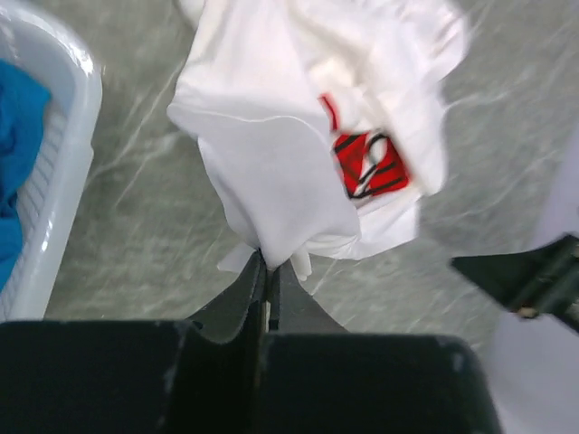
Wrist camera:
Question: How far into the scene is the point at (68, 209), counting from the camera? Give it in cm.
Answer: 21.8

Question: Please compute the straight-line distance between the point at (103, 49) and the point at (47, 101). Give it in cm.
Answer: 7.8

Question: Which is at a greater distance from the camera, the point at (31, 308) or the point at (27, 159)?
Answer: point at (27, 159)

Question: What's the depth of the point at (479, 238) in this frame? Give it in cm.
Answer: 61.5

Question: Please give distance of the point at (27, 159) from the point at (31, 308). Give it in cm.
Answer: 11.0

Question: In terms of depth, which comes first from the camera: the point at (423, 90) or the point at (47, 101)?
Answer: point at (47, 101)

